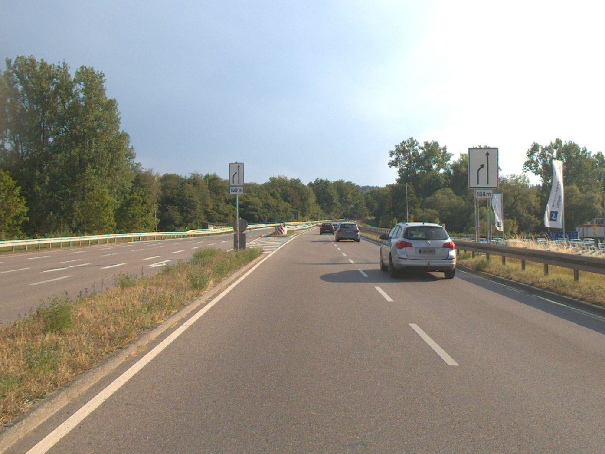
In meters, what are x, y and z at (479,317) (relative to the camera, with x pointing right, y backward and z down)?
(2.84, -11.16, 1.39)

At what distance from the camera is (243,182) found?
94.9ft

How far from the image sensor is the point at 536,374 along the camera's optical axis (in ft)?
23.2

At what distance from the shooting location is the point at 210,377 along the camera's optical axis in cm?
690

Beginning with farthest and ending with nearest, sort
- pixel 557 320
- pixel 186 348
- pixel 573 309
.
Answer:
pixel 573 309
pixel 557 320
pixel 186 348

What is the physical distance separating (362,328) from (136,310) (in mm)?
3330

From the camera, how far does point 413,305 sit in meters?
12.8

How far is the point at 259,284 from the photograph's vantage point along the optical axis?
17.0m

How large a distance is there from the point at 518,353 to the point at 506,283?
32.2 feet

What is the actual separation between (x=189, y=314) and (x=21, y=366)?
483cm

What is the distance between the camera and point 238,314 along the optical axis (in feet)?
38.3

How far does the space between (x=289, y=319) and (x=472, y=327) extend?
2798 mm

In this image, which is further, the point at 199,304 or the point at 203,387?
the point at 199,304

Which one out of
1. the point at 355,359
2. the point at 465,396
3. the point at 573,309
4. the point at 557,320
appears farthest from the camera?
the point at 573,309

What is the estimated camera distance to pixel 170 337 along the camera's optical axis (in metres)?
9.20

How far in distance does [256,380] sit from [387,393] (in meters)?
1.31

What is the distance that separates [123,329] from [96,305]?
2187 mm

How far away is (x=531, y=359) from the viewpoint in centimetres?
785

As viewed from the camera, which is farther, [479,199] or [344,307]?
[479,199]

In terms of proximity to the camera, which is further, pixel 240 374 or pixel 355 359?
pixel 355 359

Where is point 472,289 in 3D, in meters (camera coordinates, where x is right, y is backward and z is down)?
(3.88, -15.85, 1.37)

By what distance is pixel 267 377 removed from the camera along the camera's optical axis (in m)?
6.88

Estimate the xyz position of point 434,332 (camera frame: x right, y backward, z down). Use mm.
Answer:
(1851, -9734, 1404)
